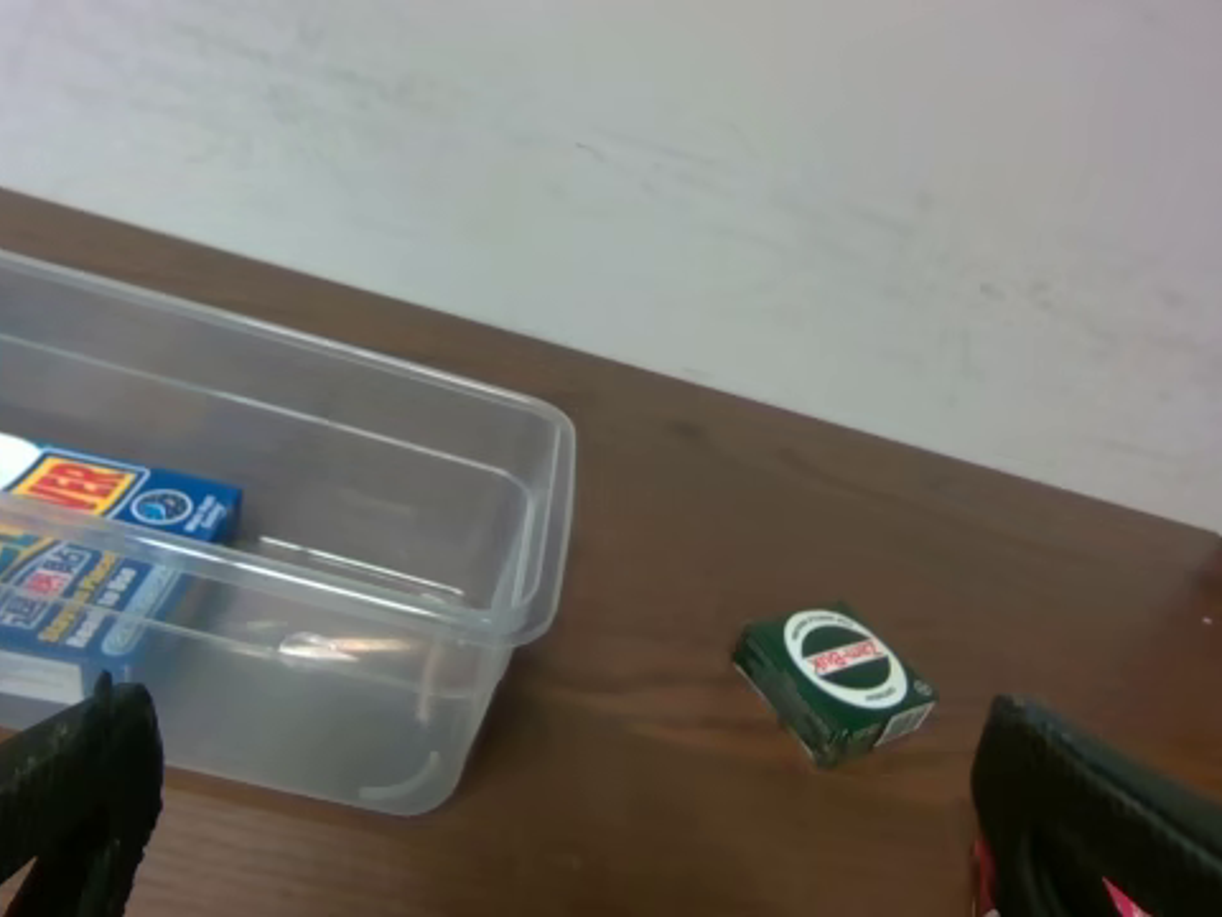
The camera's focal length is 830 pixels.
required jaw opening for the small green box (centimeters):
6.5
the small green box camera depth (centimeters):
33.8
